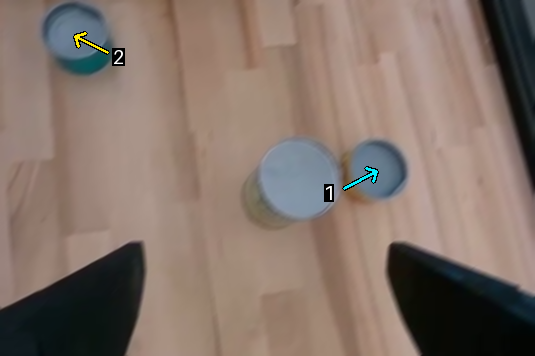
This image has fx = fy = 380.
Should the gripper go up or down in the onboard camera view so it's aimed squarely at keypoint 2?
Up, as the camera sees it.

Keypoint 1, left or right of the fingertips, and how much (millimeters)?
My estimate is 136 millimetres to the right.

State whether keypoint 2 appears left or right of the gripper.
Pretty sure it's left.

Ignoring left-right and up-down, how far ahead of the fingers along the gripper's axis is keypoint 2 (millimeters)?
Still 313 millimetres.

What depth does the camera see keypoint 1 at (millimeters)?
Its depth is about 395 millimetres.

